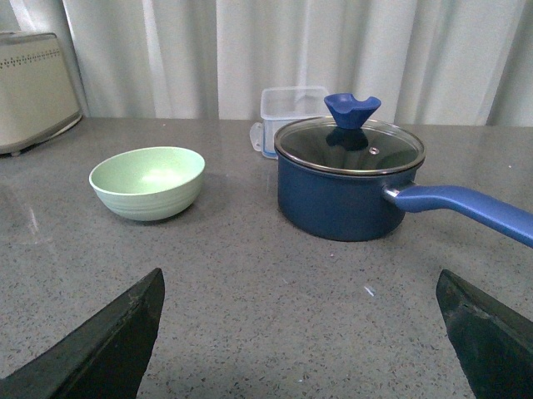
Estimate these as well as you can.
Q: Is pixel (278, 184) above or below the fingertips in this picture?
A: above
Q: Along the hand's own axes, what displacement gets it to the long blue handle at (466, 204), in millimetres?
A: right: 150 millimetres; down: 61 millimetres; forward: 150 millimetres
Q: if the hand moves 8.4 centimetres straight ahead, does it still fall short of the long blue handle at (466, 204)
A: yes
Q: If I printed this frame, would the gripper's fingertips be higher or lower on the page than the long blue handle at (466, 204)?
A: lower
